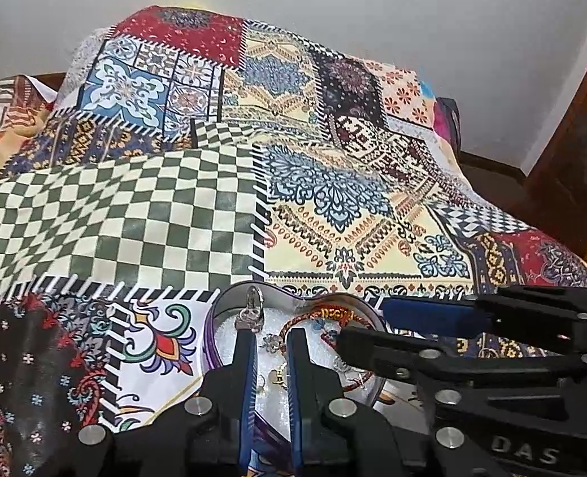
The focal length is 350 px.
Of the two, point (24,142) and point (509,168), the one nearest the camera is point (24,142).
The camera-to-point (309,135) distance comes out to 52 cm.
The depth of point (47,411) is 13 cm.
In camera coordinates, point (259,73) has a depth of 56 cm.
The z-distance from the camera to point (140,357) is 16 cm.
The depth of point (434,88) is 148 cm.
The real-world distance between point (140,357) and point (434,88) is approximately 172 cm.
